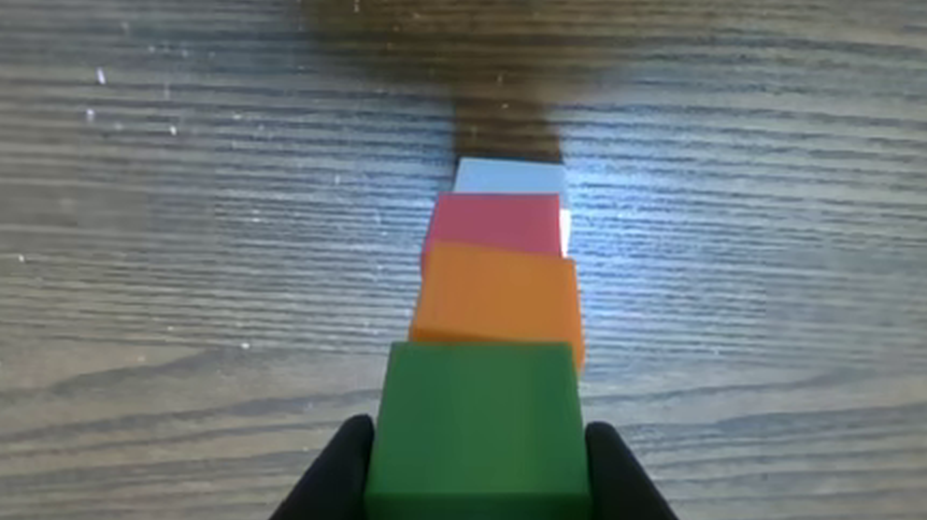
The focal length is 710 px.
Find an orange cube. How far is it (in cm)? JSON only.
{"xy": [497, 297], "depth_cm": 11.5}
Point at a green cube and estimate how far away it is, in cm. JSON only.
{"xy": [478, 486], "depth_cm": 7.8}
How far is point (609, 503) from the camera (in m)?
0.072
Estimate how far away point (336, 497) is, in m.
0.074
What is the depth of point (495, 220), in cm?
13.5
